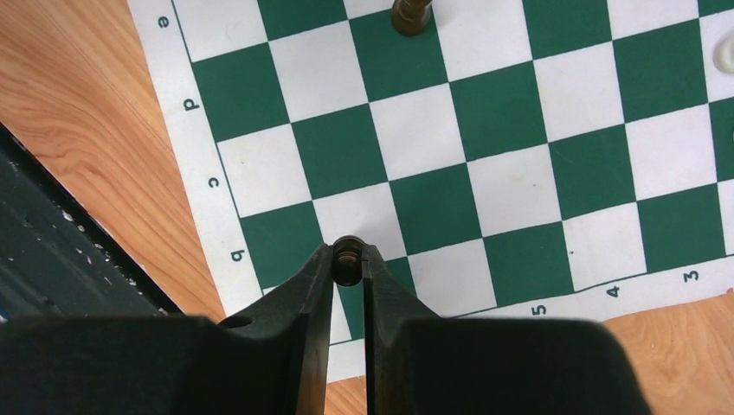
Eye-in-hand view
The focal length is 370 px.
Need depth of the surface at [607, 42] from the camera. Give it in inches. 6
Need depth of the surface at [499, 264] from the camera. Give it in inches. 7
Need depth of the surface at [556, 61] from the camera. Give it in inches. 6
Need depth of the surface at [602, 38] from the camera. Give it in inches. 6
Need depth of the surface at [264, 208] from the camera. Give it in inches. 7
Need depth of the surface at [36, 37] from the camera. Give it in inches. 7
